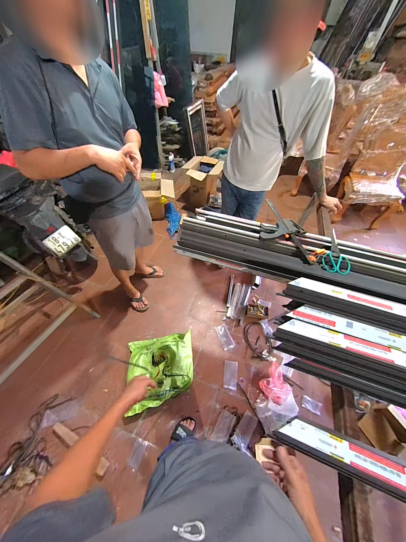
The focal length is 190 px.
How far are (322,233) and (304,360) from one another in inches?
28.72

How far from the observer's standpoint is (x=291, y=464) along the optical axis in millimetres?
441

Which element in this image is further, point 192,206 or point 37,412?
point 192,206

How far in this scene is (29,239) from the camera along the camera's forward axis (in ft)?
4.70

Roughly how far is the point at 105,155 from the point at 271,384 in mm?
1512

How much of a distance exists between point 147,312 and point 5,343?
100.9 cm

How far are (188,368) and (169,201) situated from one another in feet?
6.63

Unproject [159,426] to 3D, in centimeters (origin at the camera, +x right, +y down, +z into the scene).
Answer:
(-26.0, 93.8, 113.7)

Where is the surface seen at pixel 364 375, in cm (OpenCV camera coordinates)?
(45.3, 29.3, 52.9)

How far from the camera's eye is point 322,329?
0.55 meters

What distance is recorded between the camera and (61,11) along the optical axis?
636 mm

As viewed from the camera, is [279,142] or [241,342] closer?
[279,142]

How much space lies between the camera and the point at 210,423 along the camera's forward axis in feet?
3.77

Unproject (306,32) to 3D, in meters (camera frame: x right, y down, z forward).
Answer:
(0.405, -0.928, 0.736)

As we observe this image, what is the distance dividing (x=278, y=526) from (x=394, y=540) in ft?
4.80

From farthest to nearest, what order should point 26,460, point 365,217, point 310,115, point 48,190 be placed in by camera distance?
point 365,217 → point 48,190 → point 26,460 → point 310,115

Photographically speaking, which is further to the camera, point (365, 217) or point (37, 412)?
point (365, 217)

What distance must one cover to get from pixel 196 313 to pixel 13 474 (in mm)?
1318

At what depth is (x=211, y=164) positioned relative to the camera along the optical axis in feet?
7.39

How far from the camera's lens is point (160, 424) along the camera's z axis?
1143mm

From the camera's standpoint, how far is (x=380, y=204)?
1.99 meters

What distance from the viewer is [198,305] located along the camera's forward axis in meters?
1.65

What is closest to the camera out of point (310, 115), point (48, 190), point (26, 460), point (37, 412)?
point (310, 115)
